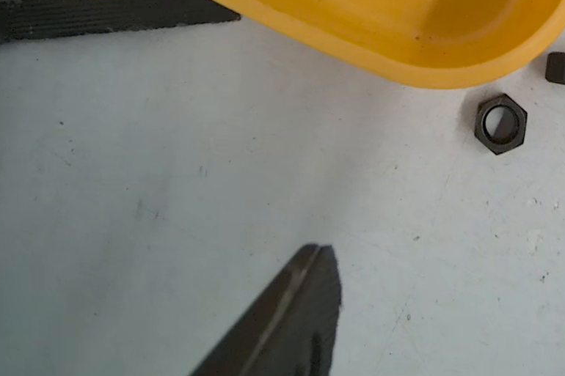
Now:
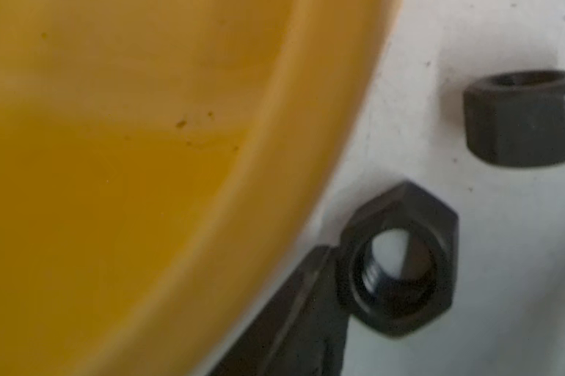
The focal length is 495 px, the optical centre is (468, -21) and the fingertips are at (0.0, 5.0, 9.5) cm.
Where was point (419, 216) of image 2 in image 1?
[516, 103]
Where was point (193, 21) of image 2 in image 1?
out of view
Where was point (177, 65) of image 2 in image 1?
[418, 12]
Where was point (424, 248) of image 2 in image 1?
[513, 118]
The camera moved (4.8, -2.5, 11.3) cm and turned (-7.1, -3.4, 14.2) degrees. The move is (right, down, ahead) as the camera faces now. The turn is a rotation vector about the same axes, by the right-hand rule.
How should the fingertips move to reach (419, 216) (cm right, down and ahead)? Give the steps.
Match in image 1: (516, 103)
Lens distortion: small
With the camera's turn undone = (516, 103) rotated by (7.1, 3.4, -14.2) degrees = (565, 22)
Parallax in y = 22 - 216 = -194 px
Pixels from centre = 22 - (-21) = 43 px
Depth = (focal length * move down - pixels from centre * move ahead) / parallax = (495 * (-2.5) - 43 * 11.3) / (-194) = (-1237.5 - 485.9) / (-194) = -1723.4 / (-194) = 8.9 cm
Right of the camera ≈ -0.9 cm
Down from the camera ≈ 4.0 cm
Offset = (right, down, depth) - fingertips = (-0.9, 4.0, 8.9) - (0.0, 5.0, 9.5) = (-0.9, -1.0, -0.6) cm
Between the fingers? maybe
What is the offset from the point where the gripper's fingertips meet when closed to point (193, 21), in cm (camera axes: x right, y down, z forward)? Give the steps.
Match in image 1: out of view, so can't triangulate
Depth ≈ 9.4 cm
Right of the camera = (x - centre x) * depth / focal length = (193 - 468) * 9.4 / 495 = -5.2 cm
Down from the camera = (y - centre y) * depth / focal length = (21 - (-21)) * 9.4 / 495 = 0.8 cm
Offset = (right, down, depth) - fingertips = (-5.2, 0.8, 9.4) - (0.0, 5.0, 9.5) = (-5.2, -4.2, -0.1) cm
Between the fingers? no
